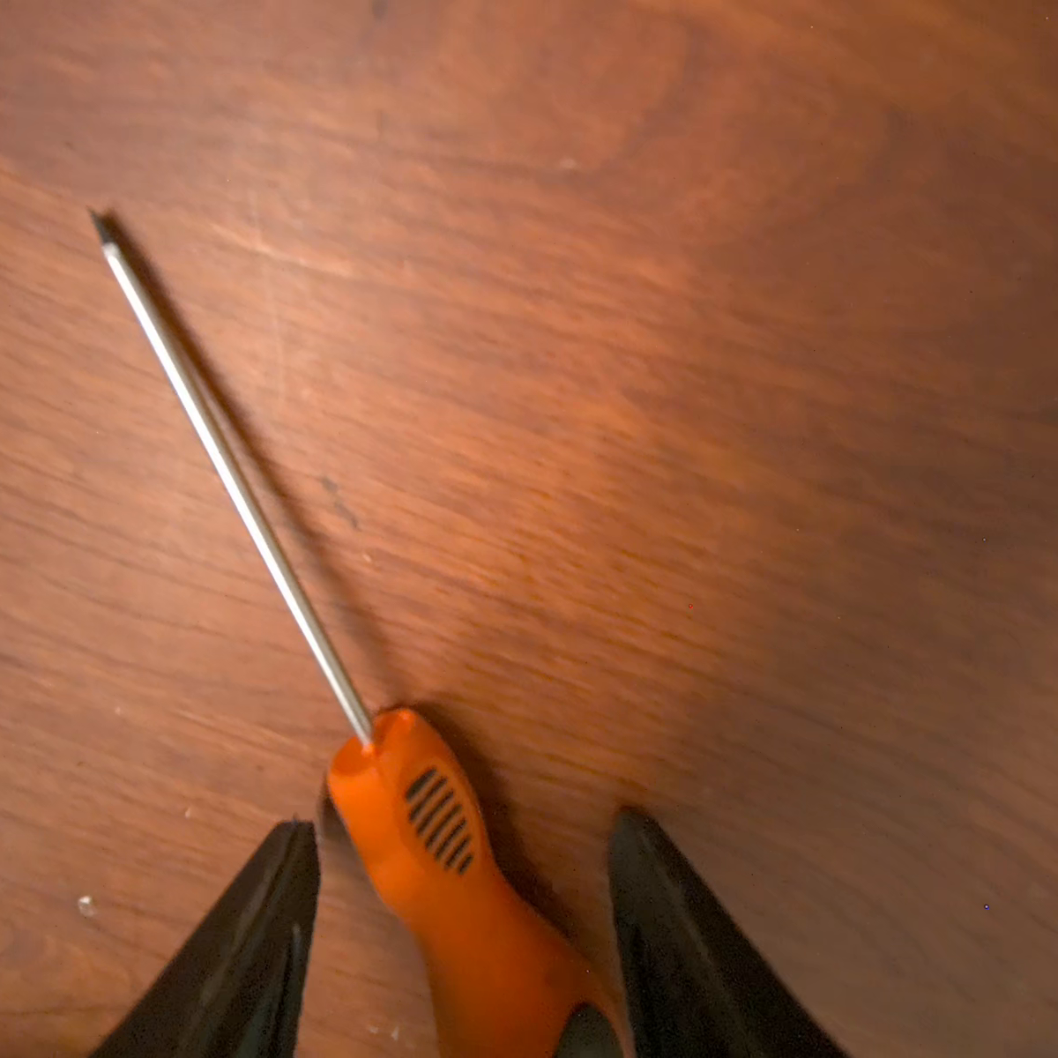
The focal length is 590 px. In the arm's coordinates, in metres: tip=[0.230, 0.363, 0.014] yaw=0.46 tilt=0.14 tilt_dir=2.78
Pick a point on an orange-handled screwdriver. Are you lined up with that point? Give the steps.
Orange-handled screwdriver: pixel (445, 878)
Going straight down, the gripper lands at: (479, 862)
Error right in the image ≈ -0.004 m
Error up in the image ≈ 0.011 m, ignoring height (the point only appears below the landing spot because of the viewpoint)
Image right, in the arm's axes = (cos(yaw), sin(yaw)) = (cos(0.46), sin(0.46)) = (0.896, 0.444)
Image up, in the arm's axes = (-sin(yaw), cos(yaw)) = (-0.444, 0.896)
Move = error right × image right + error up × image up = -0.004 × (0.896, 0.444) + 0.011 × (-0.444, 0.896) = (-0.008, 0.008) m
Goal = tip + move = (0.230, 0.363) + (-0.008, 0.008) = (0.222, 0.371) m
Distance to move = √((-0.008)² + 0.008²) = 0.011 m
Lined up (within 0.02 m)? 0.011 < 0.02, so yes
